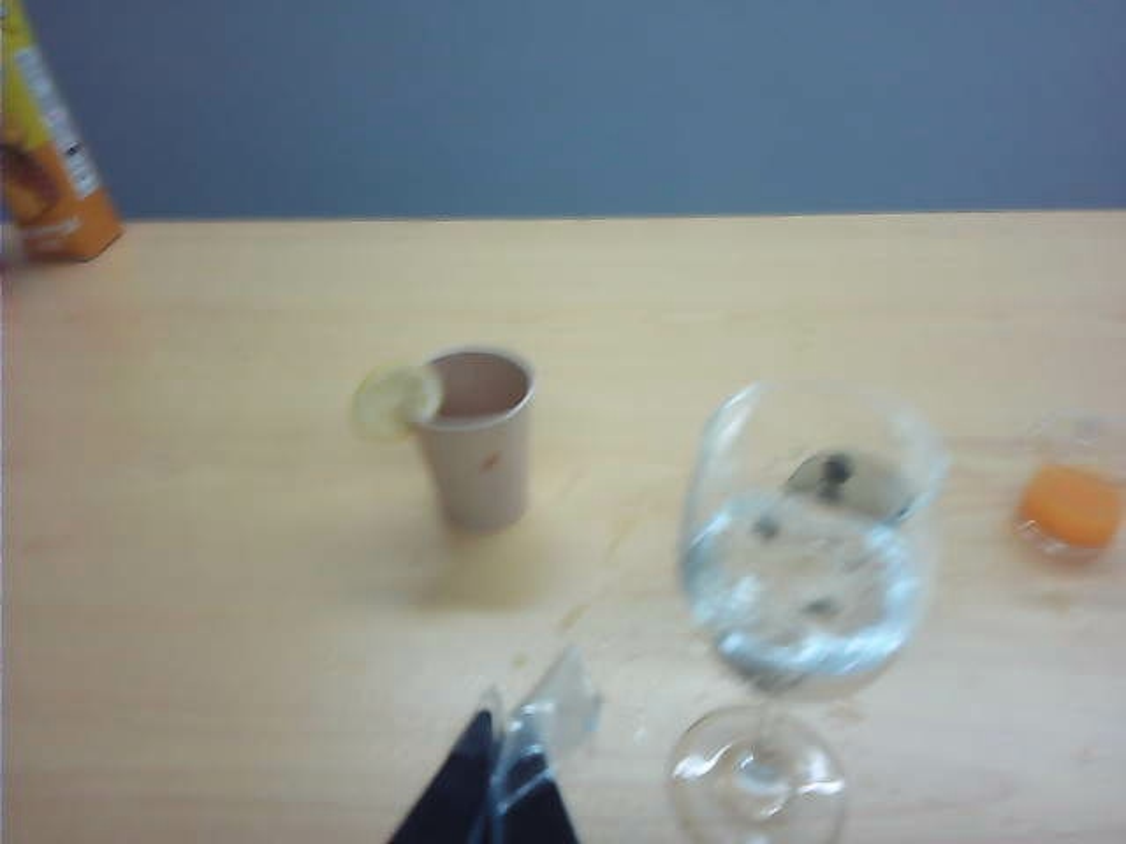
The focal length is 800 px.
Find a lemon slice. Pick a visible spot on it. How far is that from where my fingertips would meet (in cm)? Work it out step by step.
Where the fingertips would meet: pixel (499, 744), depth ≈ 9.5 cm
Lemon slice: pixel (396, 396), depth ≈ 42.0 cm
Ahead = object depth - fingertip depth = 42.0 - 9.5 = 32.5 cm
Right of the fingertips ≈ -8.6 cm
Down from the fingertips ≈ -5.3 cm
Straight-line distance = √(ahead² + right² + down²) = √(32.5² + (-8.6)² + (-5.3)²) = 34.0 cm
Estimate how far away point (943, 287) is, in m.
0.665
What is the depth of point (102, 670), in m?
0.413
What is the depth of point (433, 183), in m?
0.801
